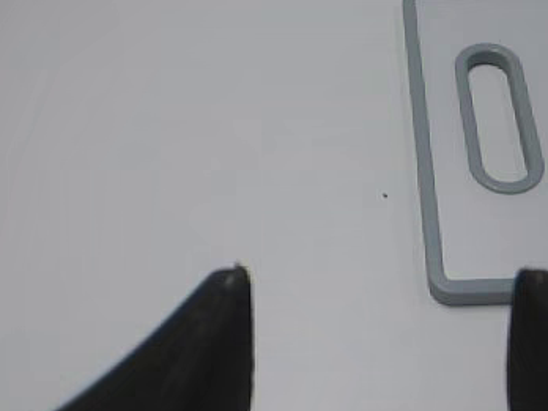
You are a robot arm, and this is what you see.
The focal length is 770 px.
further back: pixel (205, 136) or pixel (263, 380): Pixel (205, 136)
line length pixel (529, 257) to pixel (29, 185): 27.5 centimetres
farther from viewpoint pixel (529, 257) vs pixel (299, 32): Pixel (299, 32)
